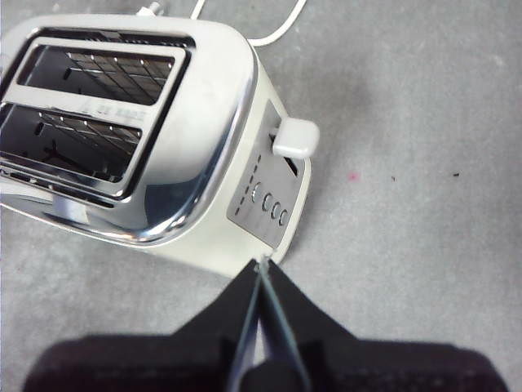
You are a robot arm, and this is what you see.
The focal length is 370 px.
the toaster lateral side = left
the grey button near (283, 216) side relative to gripper (left/right) = right
